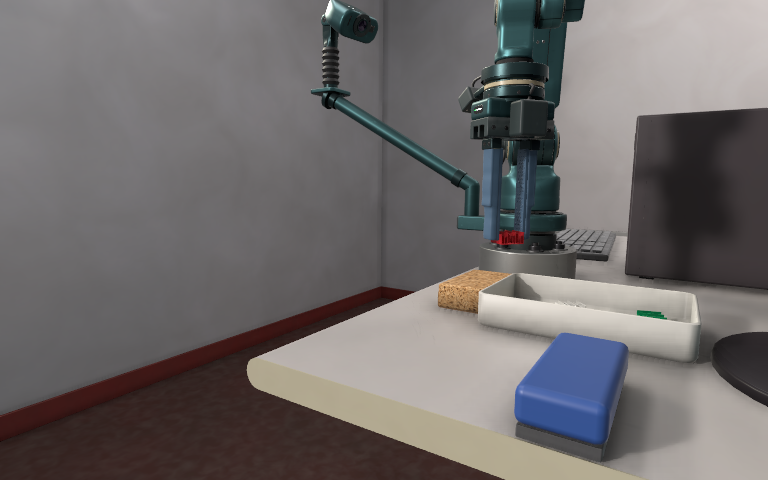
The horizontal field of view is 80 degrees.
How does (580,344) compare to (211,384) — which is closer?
(580,344)

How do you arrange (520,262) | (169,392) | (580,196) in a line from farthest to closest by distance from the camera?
(580,196) > (169,392) > (520,262)

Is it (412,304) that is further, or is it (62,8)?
(62,8)

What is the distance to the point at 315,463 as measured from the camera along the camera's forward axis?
1455 millimetres

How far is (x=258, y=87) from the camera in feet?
7.839

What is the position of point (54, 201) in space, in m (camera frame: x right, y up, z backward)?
(-1.194, 0.139, -1.646)

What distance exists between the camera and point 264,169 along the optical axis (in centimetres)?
246.7

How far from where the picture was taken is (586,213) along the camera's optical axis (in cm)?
268.5

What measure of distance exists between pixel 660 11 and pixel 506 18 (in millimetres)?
2538

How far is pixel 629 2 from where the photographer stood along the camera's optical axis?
246.3 centimetres

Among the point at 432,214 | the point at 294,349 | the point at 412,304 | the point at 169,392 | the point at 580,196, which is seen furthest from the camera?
the point at 432,214

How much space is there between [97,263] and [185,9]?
1163 millimetres

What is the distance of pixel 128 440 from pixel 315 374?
159.5cm

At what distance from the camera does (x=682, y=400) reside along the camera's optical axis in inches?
12.22

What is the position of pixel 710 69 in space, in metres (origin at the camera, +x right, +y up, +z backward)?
(1.655, 0.864, -2.303)

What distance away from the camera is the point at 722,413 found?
293mm

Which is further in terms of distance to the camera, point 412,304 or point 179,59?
point 179,59

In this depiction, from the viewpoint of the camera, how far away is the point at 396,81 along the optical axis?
3.296 m

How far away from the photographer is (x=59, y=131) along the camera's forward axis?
164.2cm

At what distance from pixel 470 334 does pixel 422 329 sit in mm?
47

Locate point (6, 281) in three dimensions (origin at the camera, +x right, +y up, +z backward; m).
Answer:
(-1.283, -0.141, -1.545)

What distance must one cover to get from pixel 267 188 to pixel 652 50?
220.0 cm

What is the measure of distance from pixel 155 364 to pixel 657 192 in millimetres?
2042
